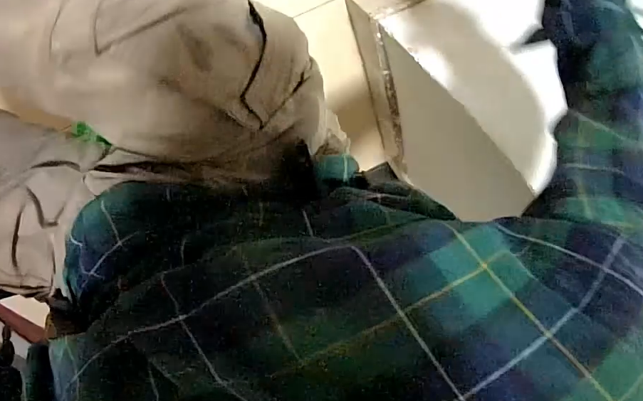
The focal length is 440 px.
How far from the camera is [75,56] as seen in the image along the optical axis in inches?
6.66

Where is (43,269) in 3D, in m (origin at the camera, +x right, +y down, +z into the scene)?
(-0.246, 0.074, 0.339)

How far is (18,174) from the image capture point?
28.8 cm

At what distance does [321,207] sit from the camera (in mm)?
296

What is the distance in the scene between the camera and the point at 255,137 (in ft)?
1.025

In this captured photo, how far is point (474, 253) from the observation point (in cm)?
22.2

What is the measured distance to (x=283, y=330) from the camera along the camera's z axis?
21.0 cm

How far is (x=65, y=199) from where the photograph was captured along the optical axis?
33.0 cm

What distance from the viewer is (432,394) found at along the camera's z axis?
0.594 feet

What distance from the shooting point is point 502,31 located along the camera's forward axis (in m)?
0.621
